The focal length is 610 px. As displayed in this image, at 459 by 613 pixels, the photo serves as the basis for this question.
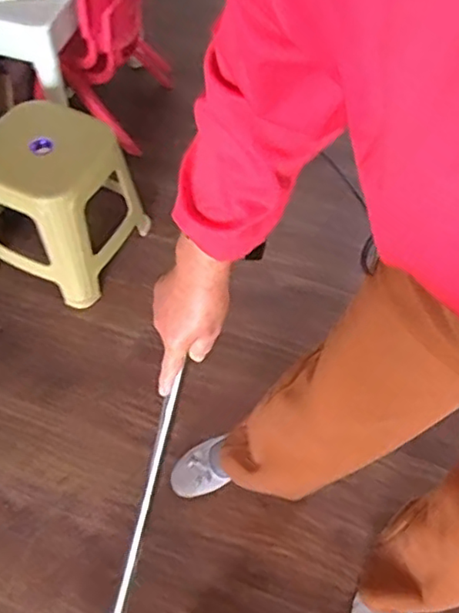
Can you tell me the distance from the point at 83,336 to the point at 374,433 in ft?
2.451

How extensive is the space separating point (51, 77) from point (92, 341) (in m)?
0.547

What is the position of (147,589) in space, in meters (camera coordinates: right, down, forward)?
(-0.136, 0.469, 1.019)

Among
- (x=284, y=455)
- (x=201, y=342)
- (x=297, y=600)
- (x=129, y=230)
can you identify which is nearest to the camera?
(x=201, y=342)

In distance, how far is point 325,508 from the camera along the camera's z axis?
1130 mm

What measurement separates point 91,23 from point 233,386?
0.808 meters

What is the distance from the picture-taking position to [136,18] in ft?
4.611

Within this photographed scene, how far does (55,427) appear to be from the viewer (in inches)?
46.55

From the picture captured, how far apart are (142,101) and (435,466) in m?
1.228

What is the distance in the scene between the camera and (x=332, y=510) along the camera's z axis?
112.8 cm

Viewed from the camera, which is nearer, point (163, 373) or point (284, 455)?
point (163, 373)

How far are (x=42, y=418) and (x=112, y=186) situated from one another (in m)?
0.504

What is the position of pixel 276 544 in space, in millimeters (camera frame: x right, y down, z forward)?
(83, 424, 1093)

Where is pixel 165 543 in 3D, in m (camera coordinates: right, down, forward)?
(-0.111, 0.410, 1.062)

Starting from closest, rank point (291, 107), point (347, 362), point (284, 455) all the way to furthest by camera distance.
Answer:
point (291, 107) → point (347, 362) → point (284, 455)

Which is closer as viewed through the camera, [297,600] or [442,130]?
[442,130]

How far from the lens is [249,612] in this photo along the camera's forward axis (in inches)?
40.54

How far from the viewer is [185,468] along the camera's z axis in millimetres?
1096

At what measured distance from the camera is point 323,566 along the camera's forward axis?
1.075 metres

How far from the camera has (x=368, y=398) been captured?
664 mm

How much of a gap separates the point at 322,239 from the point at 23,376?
2.277 feet

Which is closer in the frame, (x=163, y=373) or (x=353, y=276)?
(x=163, y=373)

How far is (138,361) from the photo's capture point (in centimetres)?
126.2
